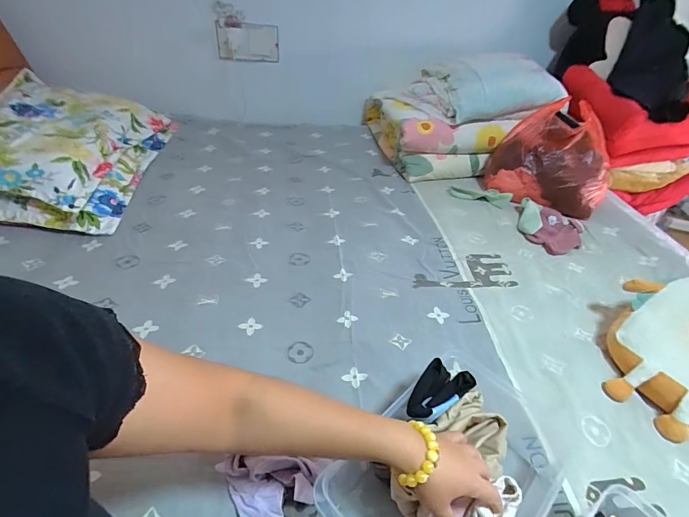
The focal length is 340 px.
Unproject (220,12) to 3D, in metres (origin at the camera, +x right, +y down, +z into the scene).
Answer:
(-0.526, -1.047, 1.480)

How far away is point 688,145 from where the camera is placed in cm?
129.0

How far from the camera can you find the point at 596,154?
1.02 m

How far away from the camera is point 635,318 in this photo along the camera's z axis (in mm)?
692

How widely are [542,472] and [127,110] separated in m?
1.70

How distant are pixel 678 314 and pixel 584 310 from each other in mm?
170

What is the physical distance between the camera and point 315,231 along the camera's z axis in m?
1.01

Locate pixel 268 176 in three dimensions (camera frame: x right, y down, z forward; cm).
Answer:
(-27.6, -29.8, 125.4)

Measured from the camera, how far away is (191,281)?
2.776 feet

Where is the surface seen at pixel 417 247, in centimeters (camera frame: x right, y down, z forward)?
(20.8, -3.0, 97.4)

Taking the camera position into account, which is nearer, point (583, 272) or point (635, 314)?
point (635, 314)

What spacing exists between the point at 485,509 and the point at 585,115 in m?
1.12

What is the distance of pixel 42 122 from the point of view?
111.7cm

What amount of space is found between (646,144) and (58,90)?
221.5cm

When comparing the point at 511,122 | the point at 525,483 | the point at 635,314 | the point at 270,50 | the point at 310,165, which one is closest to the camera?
the point at 525,483

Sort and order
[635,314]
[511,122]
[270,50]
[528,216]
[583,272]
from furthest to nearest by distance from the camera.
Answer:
[270,50]
[511,122]
[528,216]
[583,272]
[635,314]

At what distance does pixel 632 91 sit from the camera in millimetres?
1243

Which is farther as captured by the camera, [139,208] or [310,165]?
[310,165]

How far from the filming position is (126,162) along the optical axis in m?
1.18

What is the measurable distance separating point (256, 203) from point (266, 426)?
0.87m

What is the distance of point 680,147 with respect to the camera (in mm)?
1295

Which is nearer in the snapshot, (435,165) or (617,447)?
(617,447)

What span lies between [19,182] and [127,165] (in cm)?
32.6
